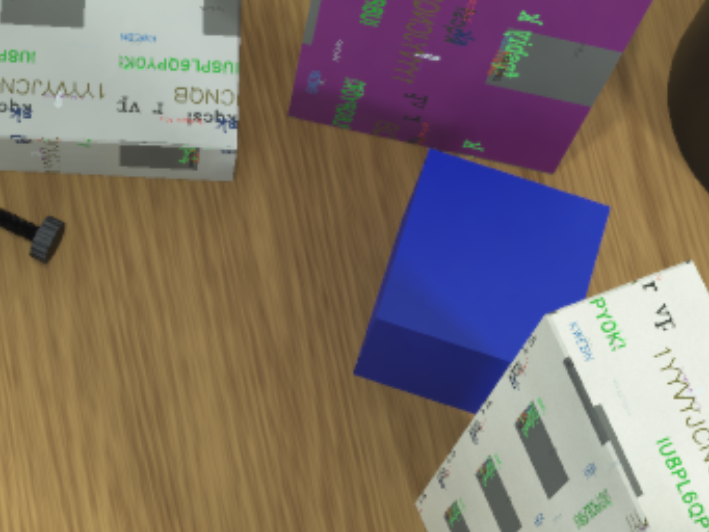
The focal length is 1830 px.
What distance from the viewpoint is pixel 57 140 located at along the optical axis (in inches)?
22.16

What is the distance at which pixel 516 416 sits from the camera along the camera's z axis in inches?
17.16

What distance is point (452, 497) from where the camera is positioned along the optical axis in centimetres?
51.8

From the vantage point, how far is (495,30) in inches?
20.70

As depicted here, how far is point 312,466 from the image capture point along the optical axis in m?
0.564

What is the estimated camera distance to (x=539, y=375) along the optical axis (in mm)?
410

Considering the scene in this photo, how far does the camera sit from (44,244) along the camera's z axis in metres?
0.564

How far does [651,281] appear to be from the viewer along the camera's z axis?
0.397 meters
